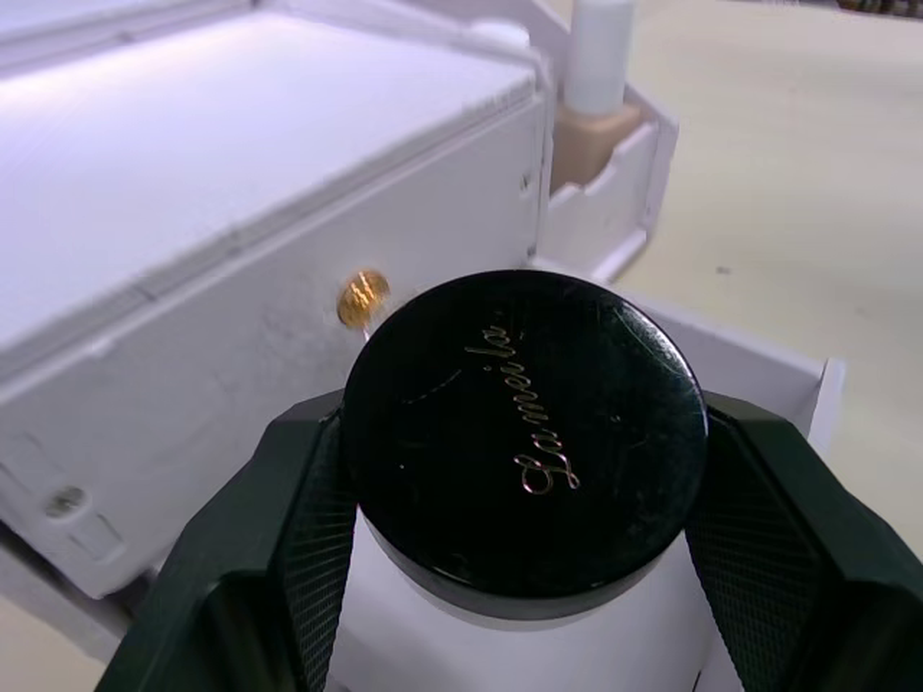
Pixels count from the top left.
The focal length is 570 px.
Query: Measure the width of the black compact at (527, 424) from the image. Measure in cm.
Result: 4.7 centimeters.
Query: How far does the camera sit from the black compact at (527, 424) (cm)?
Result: 7.5 centimeters.
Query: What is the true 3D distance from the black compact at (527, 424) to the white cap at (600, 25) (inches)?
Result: 7.6 inches.
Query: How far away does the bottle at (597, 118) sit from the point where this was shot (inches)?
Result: 9.1 inches.
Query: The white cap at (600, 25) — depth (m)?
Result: 0.210 meters.
